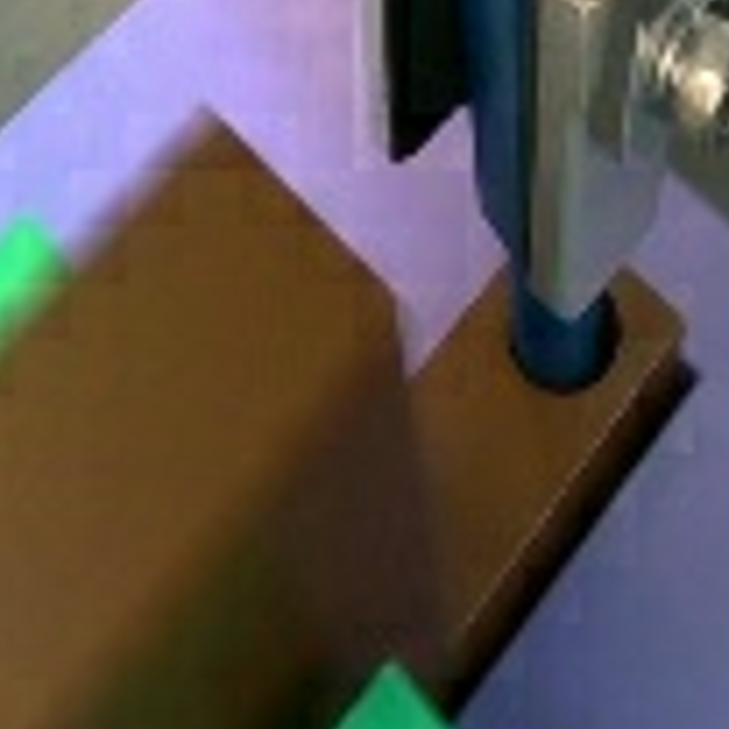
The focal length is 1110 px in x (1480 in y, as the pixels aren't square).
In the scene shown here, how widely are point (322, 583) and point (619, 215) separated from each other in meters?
0.051

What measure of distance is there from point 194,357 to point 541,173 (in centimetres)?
4.6

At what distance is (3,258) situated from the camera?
0.149 meters

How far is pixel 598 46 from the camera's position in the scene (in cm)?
11.2

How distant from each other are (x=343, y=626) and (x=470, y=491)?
0.055 m

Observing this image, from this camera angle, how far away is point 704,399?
0.190 metres

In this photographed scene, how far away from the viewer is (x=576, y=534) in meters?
0.184

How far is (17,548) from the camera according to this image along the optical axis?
10.1 cm

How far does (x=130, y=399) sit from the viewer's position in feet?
0.349

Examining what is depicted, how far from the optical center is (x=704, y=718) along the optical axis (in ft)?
0.554

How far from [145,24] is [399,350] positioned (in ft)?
0.487

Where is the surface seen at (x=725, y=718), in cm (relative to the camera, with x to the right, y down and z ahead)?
(5.7, 4.2, 16.8)

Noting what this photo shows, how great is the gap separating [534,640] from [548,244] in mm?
61

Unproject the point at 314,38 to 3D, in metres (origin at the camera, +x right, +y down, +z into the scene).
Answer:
(-0.010, -0.051, 0.233)

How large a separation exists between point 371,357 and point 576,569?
0.085m

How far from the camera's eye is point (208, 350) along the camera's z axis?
10.7 cm

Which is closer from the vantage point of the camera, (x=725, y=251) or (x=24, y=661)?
(x=24, y=661)

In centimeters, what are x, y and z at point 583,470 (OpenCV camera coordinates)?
(3.6, 1.3, 17.7)

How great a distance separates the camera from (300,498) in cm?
10.6

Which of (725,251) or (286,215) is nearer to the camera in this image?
(286,215)
